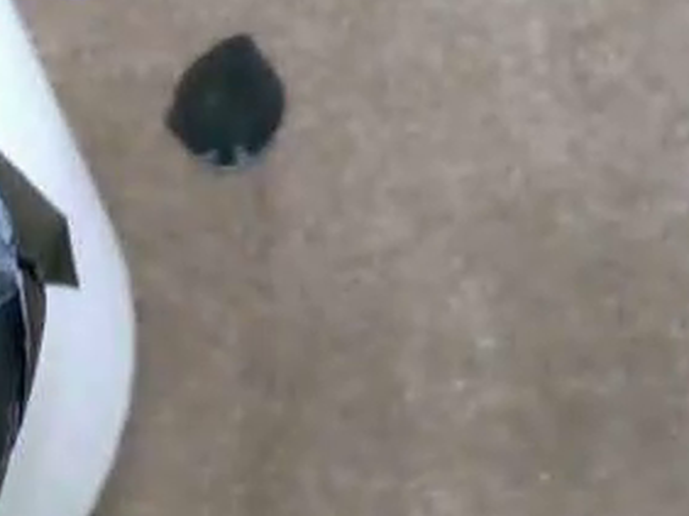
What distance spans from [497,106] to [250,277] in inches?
5.87

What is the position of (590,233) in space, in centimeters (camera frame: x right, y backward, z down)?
(12.1, -40.4, -0.9)

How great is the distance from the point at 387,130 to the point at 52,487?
0.724 feet

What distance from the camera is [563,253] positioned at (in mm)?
401

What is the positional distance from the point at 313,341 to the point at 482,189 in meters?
0.106

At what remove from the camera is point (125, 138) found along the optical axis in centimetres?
45.4

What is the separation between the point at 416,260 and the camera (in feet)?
1.339

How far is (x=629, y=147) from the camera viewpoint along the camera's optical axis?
418 millimetres

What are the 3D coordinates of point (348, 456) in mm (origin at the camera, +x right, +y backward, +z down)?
(0, -378, 70)

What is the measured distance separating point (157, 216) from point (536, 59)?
21.7cm

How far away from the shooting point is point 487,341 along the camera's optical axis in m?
0.390

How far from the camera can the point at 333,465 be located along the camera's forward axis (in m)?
0.377

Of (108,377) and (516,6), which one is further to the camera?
(516,6)

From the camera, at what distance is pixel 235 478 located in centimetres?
38.0

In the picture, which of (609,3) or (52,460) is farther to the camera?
(609,3)

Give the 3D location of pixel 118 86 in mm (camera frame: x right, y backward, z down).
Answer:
(-136, -467, -77)

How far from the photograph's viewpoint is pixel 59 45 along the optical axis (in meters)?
0.483

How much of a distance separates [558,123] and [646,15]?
71 mm

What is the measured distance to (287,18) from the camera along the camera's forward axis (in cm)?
47.0

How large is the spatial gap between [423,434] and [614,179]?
140 mm
